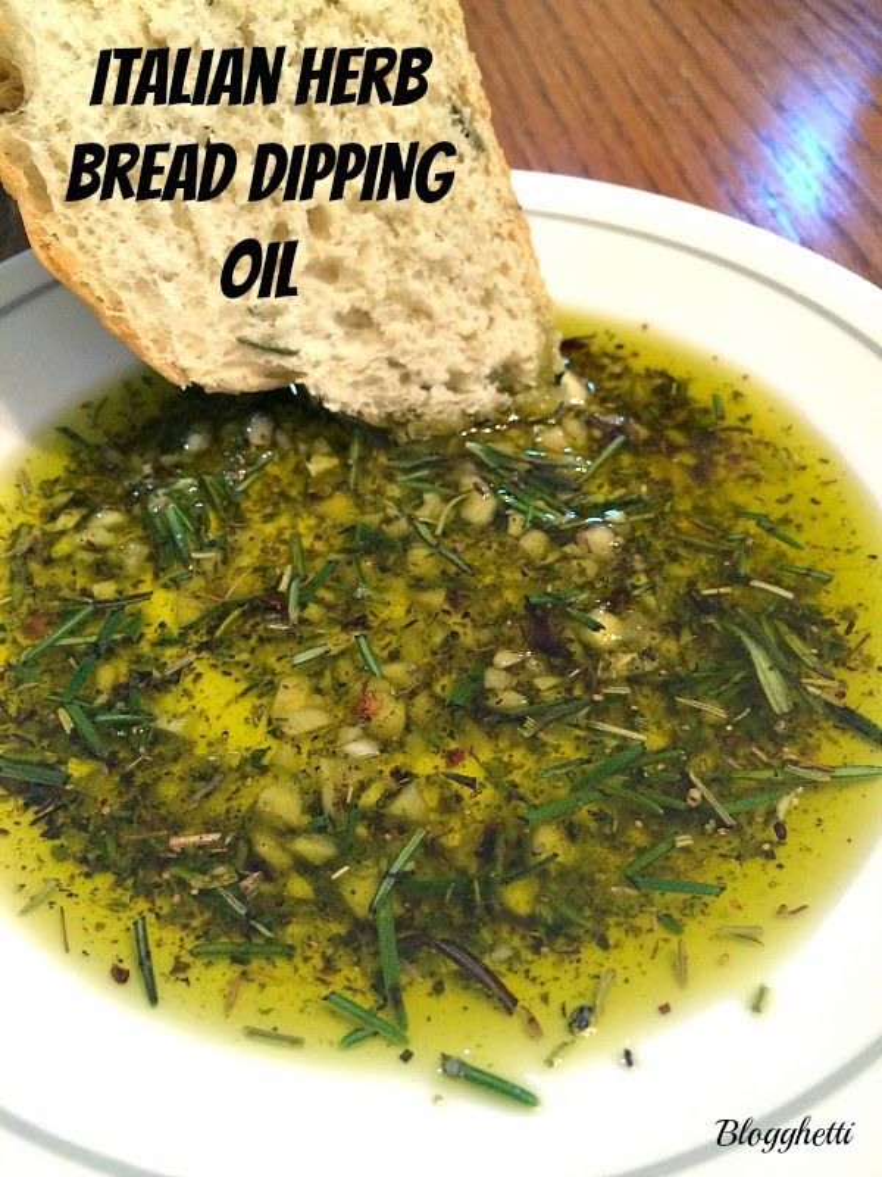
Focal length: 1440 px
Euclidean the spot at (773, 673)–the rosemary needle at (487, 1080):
9cm.
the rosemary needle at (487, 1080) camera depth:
20cm.
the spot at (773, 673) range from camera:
25cm.
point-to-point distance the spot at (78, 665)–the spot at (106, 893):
5cm.
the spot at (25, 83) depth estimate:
26cm.
